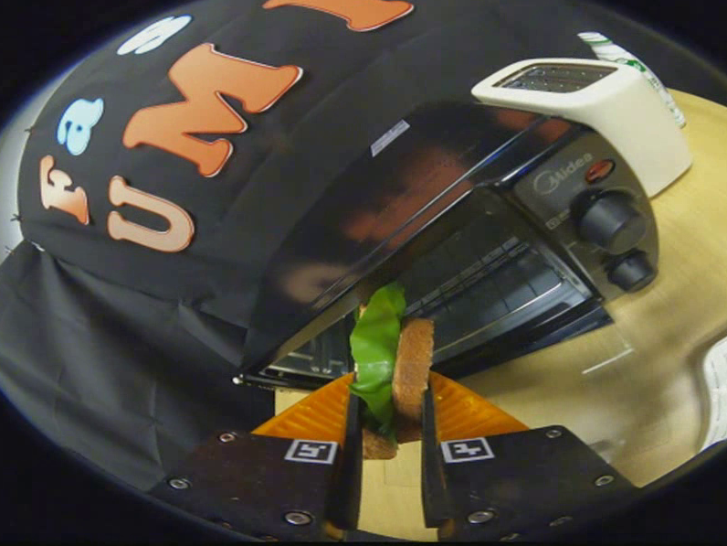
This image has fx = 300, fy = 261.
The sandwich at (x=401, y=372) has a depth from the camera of 12 centimeters.
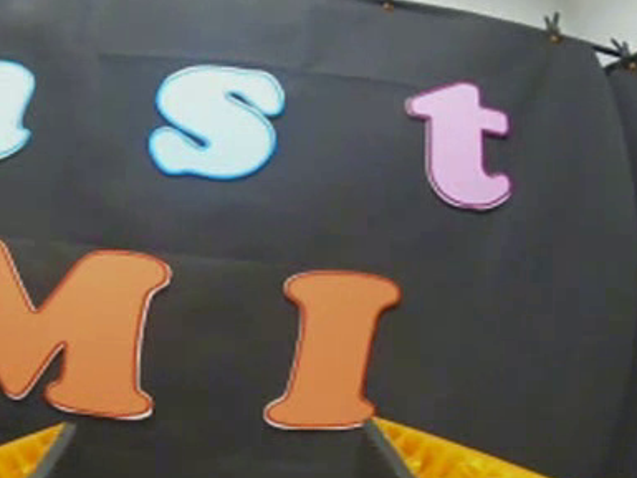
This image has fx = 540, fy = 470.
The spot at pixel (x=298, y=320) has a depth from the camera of 76 centimeters.
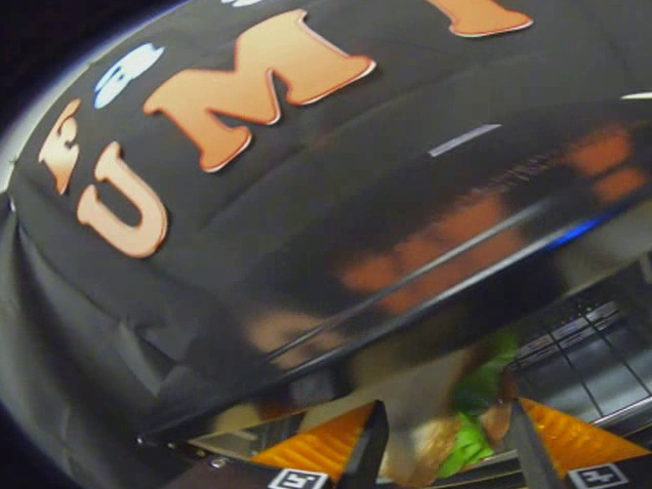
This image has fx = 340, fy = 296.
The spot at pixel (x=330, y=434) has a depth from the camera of 10 centimeters.
